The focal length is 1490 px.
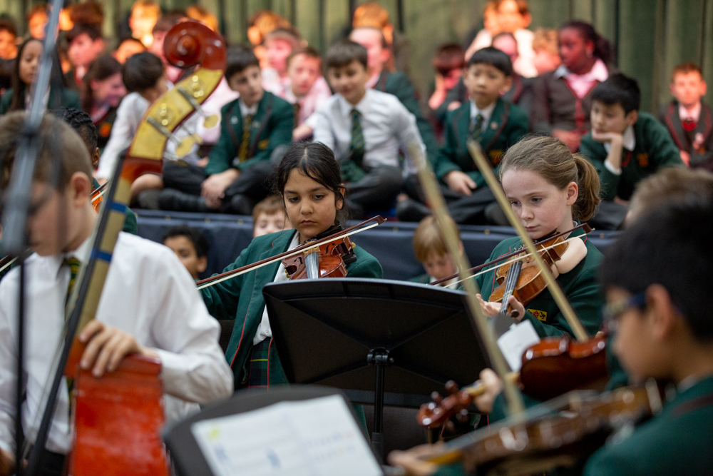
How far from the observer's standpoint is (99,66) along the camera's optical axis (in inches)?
402

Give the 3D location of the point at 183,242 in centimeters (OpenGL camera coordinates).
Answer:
(-84, -2, -726)

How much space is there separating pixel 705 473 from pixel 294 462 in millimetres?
639

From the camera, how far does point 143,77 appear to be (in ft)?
27.6

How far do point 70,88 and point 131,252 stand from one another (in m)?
7.98

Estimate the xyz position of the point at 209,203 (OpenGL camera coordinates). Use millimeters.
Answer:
(-801, 187, -8141)

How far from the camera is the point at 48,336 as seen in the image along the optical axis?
2.96m

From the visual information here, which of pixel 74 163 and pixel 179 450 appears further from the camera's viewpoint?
pixel 74 163

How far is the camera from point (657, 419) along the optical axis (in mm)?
2039

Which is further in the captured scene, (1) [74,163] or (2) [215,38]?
(2) [215,38]

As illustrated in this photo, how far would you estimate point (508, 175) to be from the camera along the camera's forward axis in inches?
167

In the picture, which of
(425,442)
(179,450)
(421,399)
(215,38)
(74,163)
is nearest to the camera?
(179,450)

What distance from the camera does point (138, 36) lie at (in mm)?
13289

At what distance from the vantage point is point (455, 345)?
144 inches

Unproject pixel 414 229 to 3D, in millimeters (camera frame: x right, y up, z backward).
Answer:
(276, 41, -7078)

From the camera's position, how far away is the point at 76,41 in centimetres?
1191

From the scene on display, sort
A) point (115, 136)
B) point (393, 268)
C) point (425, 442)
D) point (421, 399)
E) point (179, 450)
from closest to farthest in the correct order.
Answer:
point (179, 450) < point (421, 399) < point (425, 442) < point (393, 268) < point (115, 136)

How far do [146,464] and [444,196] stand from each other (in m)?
5.21

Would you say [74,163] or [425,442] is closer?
[74,163]

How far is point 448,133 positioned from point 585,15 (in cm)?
372

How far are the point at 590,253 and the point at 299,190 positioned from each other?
0.98 metres

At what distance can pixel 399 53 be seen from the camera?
12.6 m

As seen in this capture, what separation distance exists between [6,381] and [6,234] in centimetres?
87
